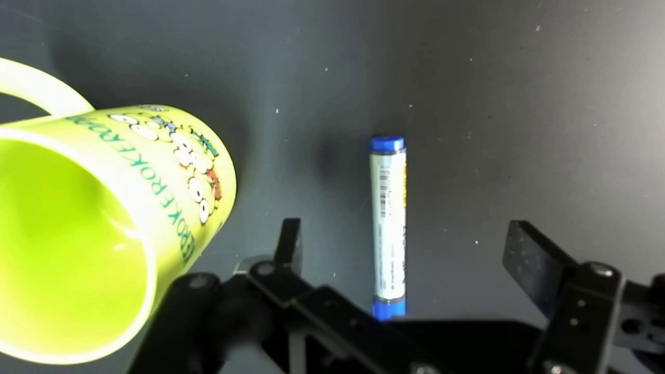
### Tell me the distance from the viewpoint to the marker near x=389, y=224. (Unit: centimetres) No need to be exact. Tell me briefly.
Along the camera's viewing axis, the marker near x=389, y=224 is 20 centimetres out.

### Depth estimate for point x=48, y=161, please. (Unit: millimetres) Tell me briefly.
The range from the camera to point x=48, y=161 is 171 millimetres.

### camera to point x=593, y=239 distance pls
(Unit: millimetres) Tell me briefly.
In this image, the depth of point x=593, y=239 is roughly 218 millimetres.

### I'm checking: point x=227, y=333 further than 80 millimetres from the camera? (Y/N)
Y.

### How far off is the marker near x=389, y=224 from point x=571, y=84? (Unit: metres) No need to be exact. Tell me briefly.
The 3D distance between point x=571, y=84 and the marker near x=389, y=224 comes to 0.12 metres.

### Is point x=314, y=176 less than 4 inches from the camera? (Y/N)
N.

